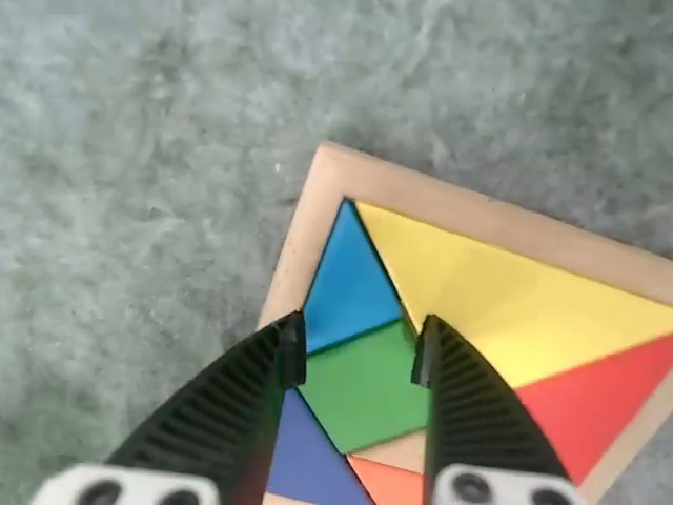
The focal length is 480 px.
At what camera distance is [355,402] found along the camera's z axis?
139mm

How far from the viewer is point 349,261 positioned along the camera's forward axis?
0.397 feet

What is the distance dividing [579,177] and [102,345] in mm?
141

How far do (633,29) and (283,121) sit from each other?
8.0cm

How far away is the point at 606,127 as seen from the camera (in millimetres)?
113

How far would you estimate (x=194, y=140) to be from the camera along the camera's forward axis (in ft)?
0.39

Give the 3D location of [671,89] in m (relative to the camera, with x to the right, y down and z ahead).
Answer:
(0.078, -0.036, 0.109)

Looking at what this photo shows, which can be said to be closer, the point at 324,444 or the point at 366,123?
the point at 366,123

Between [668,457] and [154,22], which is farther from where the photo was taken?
[668,457]

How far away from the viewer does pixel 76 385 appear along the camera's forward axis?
151 millimetres

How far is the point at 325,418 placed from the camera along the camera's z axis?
142 millimetres

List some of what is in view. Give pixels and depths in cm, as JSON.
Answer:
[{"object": "dark blue triangle", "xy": [306, 458], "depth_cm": 14.9}, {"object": "yellow triangle", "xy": [494, 287], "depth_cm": 12.3}, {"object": "light blue triangle", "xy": [347, 282], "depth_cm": 12.3}, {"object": "square wooden tray", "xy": [297, 238], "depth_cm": 12.0}, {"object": "green square", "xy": [367, 386], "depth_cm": 13.6}]

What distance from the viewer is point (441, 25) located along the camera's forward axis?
106 millimetres

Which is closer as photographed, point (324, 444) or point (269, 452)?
point (269, 452)

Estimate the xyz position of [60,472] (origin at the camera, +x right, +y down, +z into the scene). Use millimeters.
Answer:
(-94, 78, 166)

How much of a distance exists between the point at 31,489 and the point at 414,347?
5.87 inches

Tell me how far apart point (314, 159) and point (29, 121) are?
0.07 metres

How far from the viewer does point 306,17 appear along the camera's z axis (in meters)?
0.11
